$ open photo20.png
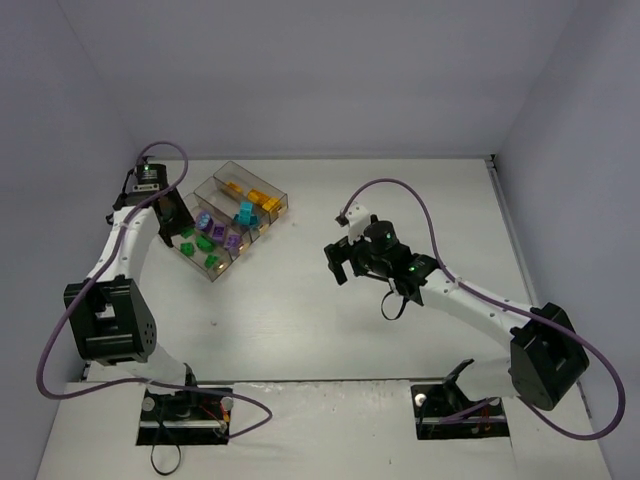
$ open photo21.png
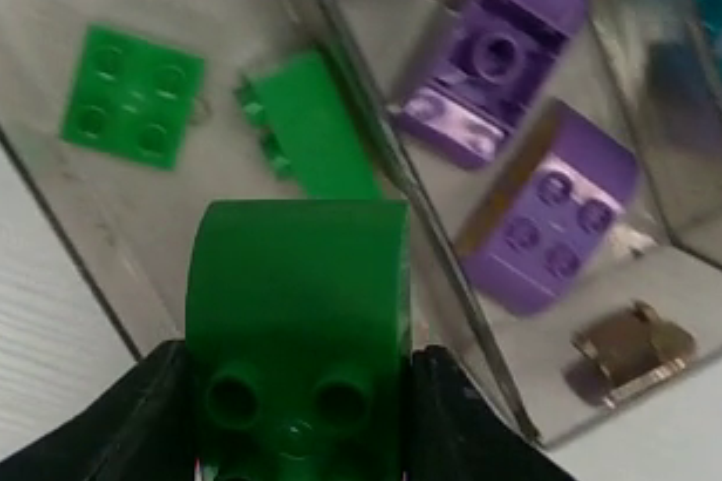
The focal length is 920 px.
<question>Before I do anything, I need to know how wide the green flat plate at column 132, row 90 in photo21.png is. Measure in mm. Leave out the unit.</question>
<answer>29</answer>
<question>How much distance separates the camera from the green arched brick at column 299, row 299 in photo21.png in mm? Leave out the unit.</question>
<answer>131</answer>
